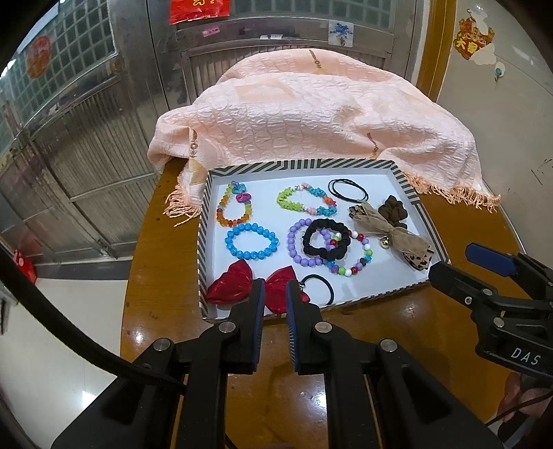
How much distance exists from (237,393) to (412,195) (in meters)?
0.38

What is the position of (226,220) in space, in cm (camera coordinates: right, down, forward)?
(-7.1, -1.6, 29.3)

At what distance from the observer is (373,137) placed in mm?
370

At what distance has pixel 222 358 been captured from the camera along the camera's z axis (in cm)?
6.5

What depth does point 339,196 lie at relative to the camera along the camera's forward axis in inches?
12.79

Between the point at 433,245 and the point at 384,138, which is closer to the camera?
the point at 433,245

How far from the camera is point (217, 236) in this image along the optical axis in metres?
0.29

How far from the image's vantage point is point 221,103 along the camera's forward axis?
29.8cm

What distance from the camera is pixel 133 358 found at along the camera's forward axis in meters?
0.19

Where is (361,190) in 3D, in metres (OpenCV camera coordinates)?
(0.143, -0.070, 0.336)

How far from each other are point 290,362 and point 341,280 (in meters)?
0.12

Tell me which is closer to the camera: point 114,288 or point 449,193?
point 449,193

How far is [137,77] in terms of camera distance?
0.40 meters

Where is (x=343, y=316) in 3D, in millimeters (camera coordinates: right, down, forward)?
(79, 101, 229)

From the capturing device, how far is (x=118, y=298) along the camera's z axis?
100.5 centimetres

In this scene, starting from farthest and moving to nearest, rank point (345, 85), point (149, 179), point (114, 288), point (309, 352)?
point (114, 288) → point (149, 179) → point (345, 85) → point (309, 352)

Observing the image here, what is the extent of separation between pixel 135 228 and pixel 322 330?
3.917 feet

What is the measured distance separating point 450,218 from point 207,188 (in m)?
0.45

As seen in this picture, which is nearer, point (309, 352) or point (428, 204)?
point (309, 352)

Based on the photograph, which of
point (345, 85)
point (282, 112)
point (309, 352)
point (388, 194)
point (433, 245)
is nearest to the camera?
point (309, 352)

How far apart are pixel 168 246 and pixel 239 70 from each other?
18.27 inches

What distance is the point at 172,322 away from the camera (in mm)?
223

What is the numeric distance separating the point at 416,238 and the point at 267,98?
31.8 cm
